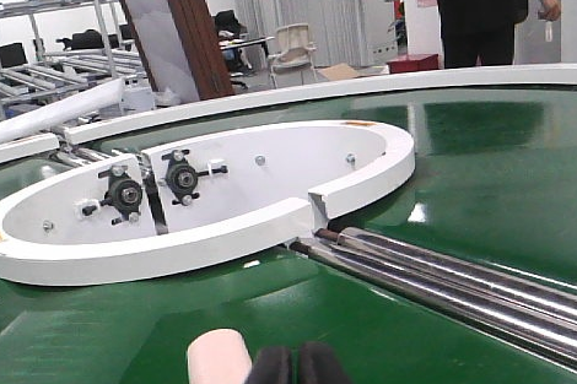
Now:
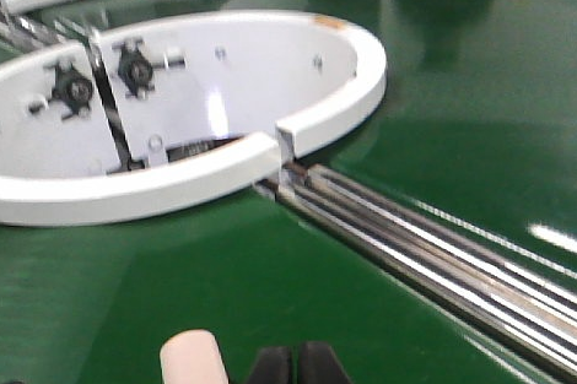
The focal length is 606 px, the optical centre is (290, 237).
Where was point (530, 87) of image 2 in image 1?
[558, 160]
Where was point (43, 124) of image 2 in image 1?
[95, 225]
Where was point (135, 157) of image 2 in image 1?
hidden
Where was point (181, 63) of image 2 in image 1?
[223, 170]
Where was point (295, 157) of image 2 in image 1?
[327, 222]
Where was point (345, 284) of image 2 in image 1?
[377, 314]
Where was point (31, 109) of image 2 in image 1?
[84, 211]
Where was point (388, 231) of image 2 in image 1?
[421, 272]
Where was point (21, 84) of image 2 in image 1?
[77, 187]
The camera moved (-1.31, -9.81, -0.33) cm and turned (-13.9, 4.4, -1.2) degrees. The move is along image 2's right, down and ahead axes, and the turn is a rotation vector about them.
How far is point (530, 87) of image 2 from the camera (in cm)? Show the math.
Match in image 1: (558, 160)
Lens distortion: small
Without the rotation = (558, 160) rotated by (13.9, -4.4, 1.2) degrees = (521, 13)
Parallax in y = 13 - 87 = -74 px
Pixels from centre = 13 - 237 = -224 px
Depth = (focal length * move down - pixels from centre * move ahead) / parallax = (606 * (-9.81) - (-224) * (-0.33)) / (-74) = (-5944.86 - 73.92) / (-74) = -6018.78 / (-74) = 81.3 cm
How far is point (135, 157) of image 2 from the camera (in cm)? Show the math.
Match in image 1: hidden, so can't triangulate
Depth ~ 117.8 cm
